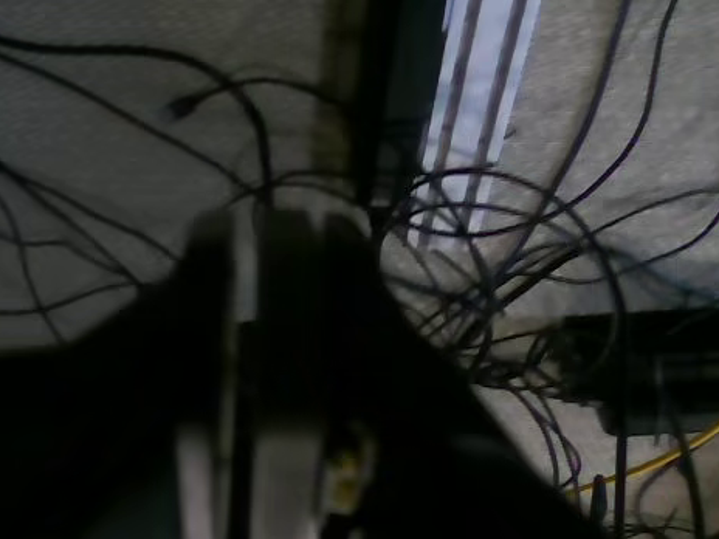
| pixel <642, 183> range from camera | 32.2 inches |
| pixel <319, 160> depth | 28.6 inches |
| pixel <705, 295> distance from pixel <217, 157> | 20.6 inches |
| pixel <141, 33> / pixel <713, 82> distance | 18.8 inches |
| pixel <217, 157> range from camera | 28.1 inches |
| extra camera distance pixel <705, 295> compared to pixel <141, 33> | 10.3 inches |
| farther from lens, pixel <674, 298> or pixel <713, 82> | pixel <674, 298> |
